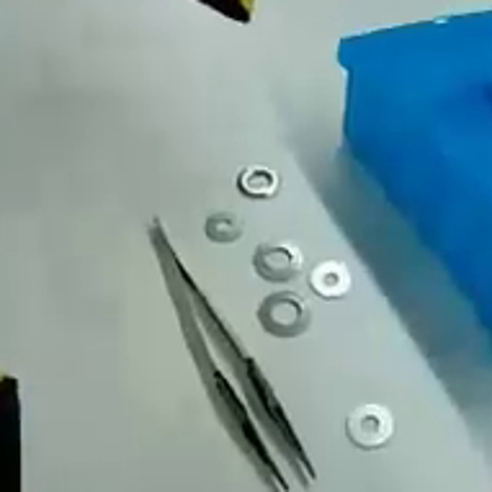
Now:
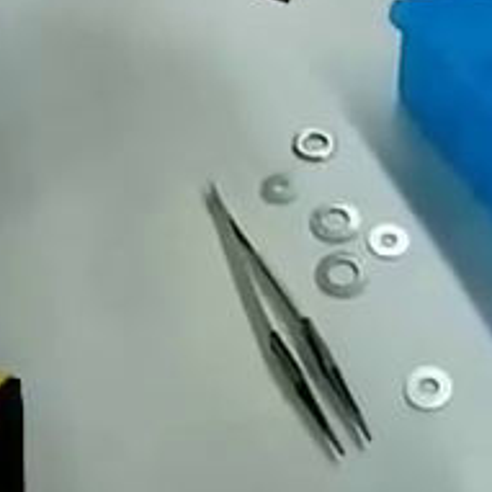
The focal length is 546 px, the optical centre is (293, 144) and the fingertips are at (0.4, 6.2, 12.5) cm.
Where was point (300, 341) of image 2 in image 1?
[245, 381]
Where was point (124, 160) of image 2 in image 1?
[68, 193]
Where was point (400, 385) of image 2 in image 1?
[342, 423]
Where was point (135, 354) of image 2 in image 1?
[81, 390]
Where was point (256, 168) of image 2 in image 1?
[200, 205]
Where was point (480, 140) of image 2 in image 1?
[425, 180]
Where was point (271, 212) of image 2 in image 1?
[215, 250]
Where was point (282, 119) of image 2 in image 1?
[227, 155]
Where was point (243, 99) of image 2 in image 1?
[188, 133]
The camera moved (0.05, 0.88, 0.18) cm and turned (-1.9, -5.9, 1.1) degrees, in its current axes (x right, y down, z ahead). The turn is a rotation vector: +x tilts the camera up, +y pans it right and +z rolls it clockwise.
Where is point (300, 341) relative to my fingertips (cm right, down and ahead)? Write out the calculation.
In image 1: (245, 381)
Lens distortion: too large to triangulate
Estimated depth: about 18.1 cm
Right of the camera: about 0.2 cm
Down from the camera: about 6.8 cm
From the fingertips = (right, down, depth) - fingertips = (0.2, 6.8, 18.1) - (0.4, 6.2, 12.5) = (-0.2, 0.6, 5.6) cm
Is that point where the fingertips would close? no
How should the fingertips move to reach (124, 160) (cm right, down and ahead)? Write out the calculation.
In image 1: (68, 193)
Lens distortion: too large to triangulate
Estimated depth: about 24.7 cm
Right of the camera: about -7.9 cm
Down from the camera: about 0.8 cm
From the fingertips = (right, down, depth) - fingertips = (-7.9, 0.8, 24.7) - (0.4, 6.2, 12.5) = (-8.3, -5.4, 12.2) cm
Is that point where the fingertips would close? no
